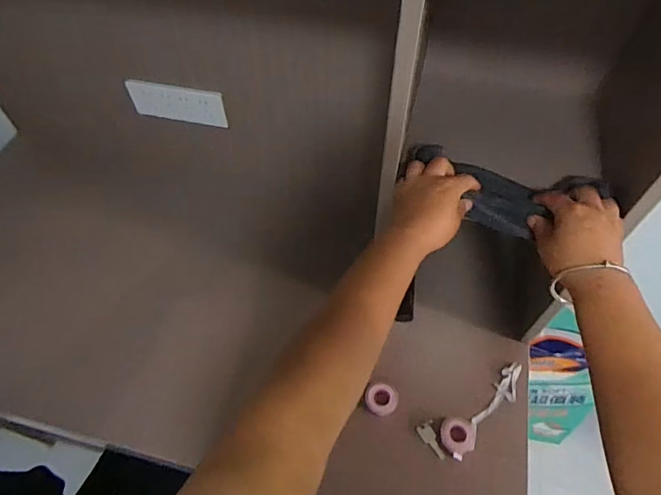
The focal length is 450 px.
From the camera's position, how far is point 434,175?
504 millimetres

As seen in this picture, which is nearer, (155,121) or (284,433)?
(284,433)

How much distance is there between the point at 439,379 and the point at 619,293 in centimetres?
37.3

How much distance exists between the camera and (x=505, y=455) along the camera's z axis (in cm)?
66.4

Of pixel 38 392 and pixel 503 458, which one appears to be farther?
pixel 38 392

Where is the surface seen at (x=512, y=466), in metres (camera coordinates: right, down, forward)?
(0.264, 0.318, 0.655)

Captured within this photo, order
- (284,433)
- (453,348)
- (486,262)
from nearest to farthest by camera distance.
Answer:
(284,433) < (453,348) < (486,262)

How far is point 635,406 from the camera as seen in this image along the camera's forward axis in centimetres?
33.8

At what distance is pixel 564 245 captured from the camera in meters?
0.447

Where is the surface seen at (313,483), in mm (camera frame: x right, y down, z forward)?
(-13, 173, 331)

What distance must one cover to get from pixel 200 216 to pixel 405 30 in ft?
2.346

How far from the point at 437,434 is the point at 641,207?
0.417 metres

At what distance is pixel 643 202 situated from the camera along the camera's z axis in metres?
0.465

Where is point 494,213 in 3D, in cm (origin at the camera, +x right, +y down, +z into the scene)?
(19.2, -4.0, 52.9)

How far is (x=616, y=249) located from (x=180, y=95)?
0.765 m

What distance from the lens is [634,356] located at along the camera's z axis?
35.4cm

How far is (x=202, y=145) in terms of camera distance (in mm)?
974

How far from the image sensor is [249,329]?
106.3 centimetres

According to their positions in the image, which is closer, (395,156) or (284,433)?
(284,433)

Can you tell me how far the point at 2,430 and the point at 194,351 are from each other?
78.8cm

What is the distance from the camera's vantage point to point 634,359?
353mm

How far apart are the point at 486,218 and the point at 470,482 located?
1.311ft

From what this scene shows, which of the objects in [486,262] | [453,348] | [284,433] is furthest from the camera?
[486,262]
